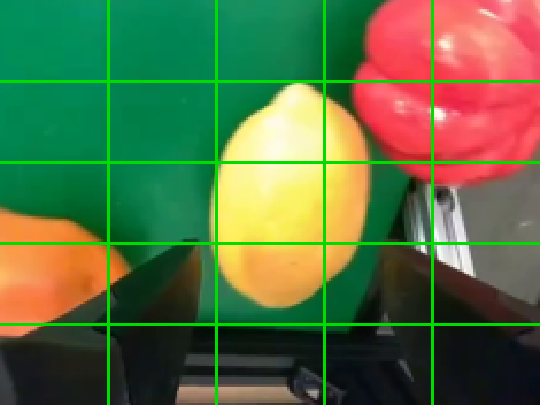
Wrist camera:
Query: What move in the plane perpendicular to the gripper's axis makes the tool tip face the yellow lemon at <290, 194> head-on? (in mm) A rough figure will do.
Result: 0 to the left, then 12 up
